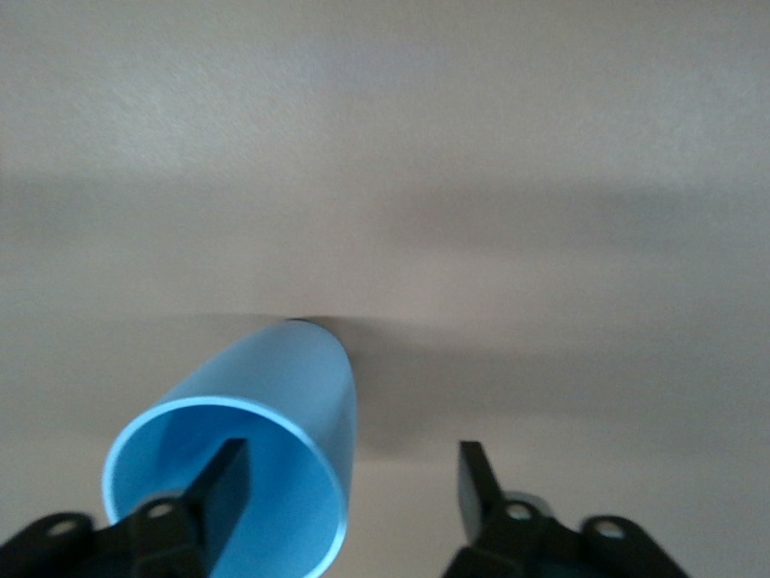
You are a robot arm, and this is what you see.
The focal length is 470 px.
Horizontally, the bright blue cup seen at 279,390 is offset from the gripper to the left.
